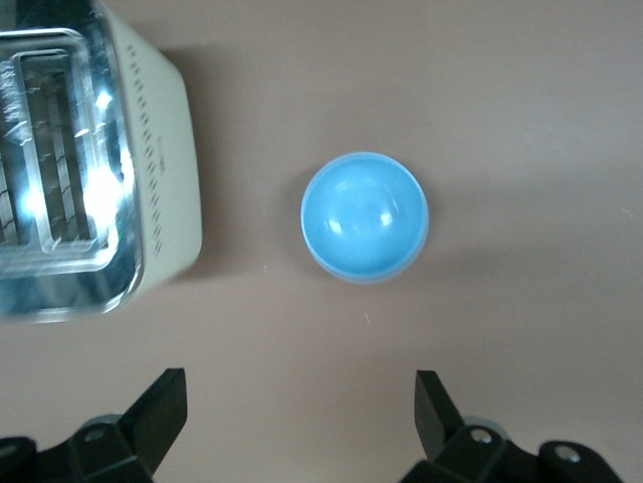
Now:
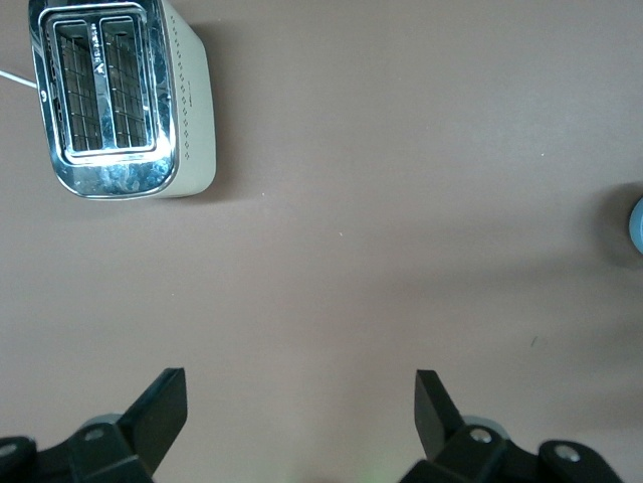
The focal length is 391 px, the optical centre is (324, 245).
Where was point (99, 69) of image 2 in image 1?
[18, 131]
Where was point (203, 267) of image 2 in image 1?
[190, 361]
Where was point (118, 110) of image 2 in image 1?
[52, 186]
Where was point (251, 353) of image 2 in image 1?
[255, 466]
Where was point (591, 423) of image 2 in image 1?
out of view
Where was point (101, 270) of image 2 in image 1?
[57, 368]
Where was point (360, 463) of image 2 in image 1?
out of view
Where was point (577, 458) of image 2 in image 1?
on the gripper
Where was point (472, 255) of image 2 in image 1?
[536, 338]
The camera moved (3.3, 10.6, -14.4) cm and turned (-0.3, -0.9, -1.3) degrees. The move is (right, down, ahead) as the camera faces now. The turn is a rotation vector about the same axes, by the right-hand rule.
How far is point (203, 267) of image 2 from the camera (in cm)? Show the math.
Match in image 1: (190, 361)
Lens distortion: small
Corrected for the turn = (190, 361) rotated by (0.3, 0.9, 1.3) degrees = (194, 355)
Shift in y = 355 - 267 = 88 px
Pixels from centre = 355 - 245 = 110 px
Depth = (focal length × move down - pixels from centre × move ahead) / shift = (391 × 10.6 - 110 × (-14.4)) / 88 = (4144.6 - (-1584)) / 88 = 5728.6 / 88 = 65.1 cm
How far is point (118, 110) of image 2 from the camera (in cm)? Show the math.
Match in image 1: (52, 186)
Lens distortion: small
Corrected for the turn = (52, 186) rotated by (0.3, 0.9, 1.3) degrees = (62, 179)
Shift in y = 179 - 110 = 69 px
Pixels from centre = 179 - 245 = -66 px
Depth = (focal length × move down - pixels from centre × move ahead) / shift = (391 × 10.6 - (-66) × (-14.4)) / 69 = (4144.6 - 950.4) / 69 = 3194.2 / 69 = 46.3 cm
